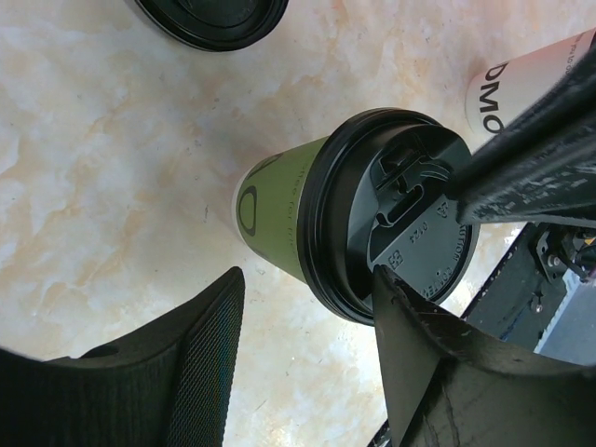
For this photo, is the cup at column 274, row 209 or the point at column 117, row 185 closer to the camera? -> The cup at column 274, row 209
For this photo, is the point at column 13, row 68 or the point at column 445, row 318 closer to the camera? -> The point at column 445, row 318
For this photo, is the point at column 0, row 61 or the point at column 525, row 175 closer to the camera? -> The point at column 525, row 175
For this photo, is the point at column 570, row 269 or the point at column 238, row 223 closer to the camera? -> The point at column 238, row 223
